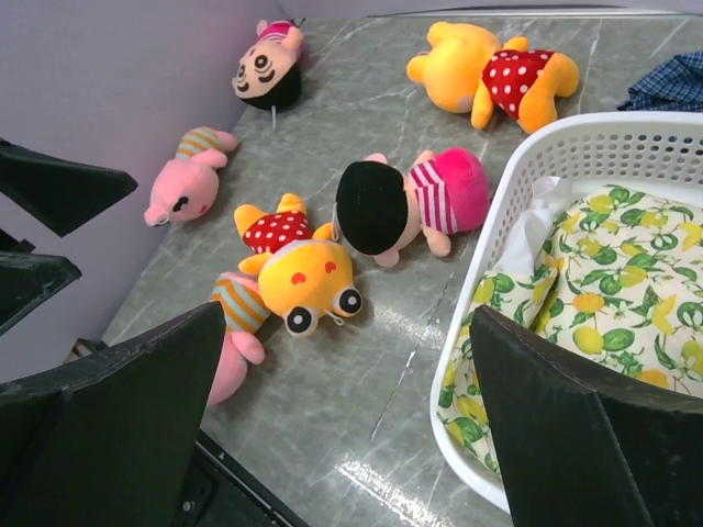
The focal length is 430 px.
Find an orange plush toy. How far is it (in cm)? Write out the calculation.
Pixel: (475, 76)
Edge pixels: (429, 52), (553, 105)
Apparent span = sqrt((553 - 429)^2 + (105 - 52)^2) = 135 px
Physical span: about 16.8 cm
Depth = focal length * physical span / apparent span = 430 * 16.8 / 135 = 53.5 cm
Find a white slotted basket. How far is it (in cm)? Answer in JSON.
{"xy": [643, 150], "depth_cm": 40.4}
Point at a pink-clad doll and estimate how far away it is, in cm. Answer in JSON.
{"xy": [385, 205], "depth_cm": 47.7}
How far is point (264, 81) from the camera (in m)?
0.680
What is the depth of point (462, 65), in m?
0.520
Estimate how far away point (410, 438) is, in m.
0.443
